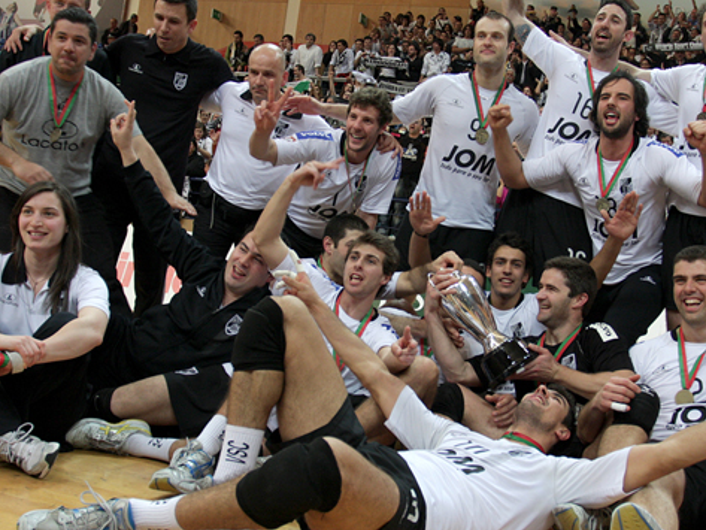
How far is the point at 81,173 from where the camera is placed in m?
4.58

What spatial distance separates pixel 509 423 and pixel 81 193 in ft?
9.43

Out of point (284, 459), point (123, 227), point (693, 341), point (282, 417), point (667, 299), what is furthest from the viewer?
point (123, 227)

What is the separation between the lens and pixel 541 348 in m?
3.71

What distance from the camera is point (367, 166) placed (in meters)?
4.93

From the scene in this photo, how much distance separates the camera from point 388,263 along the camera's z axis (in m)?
3.93

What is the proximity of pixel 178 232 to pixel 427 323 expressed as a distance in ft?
5.30

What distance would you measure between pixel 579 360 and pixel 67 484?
98.2 inches

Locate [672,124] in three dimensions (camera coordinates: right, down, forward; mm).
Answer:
(2125, -933, 4785)

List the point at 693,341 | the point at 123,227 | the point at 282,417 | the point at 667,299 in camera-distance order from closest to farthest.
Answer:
the point at 282,417 → the point at 693,341 → the point at 667,299 → the point at 123,227

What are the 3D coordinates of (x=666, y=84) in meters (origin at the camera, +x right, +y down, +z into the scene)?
(2.04, -1.18, 4.68)

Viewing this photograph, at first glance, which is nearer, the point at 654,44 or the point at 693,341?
the point at 693,341

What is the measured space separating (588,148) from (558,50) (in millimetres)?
839

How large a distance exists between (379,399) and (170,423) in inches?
61.2

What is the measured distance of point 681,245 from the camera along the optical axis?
4226mm

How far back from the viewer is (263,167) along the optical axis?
5.26 meters

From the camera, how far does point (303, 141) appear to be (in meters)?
4.86

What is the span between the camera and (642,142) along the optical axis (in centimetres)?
441

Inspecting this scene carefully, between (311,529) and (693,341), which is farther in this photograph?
(693,341)

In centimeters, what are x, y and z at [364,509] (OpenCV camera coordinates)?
(4, 74, 227)

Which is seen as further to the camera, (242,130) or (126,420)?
(242,130)

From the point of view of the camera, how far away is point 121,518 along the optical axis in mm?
2393

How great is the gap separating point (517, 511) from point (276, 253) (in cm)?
188
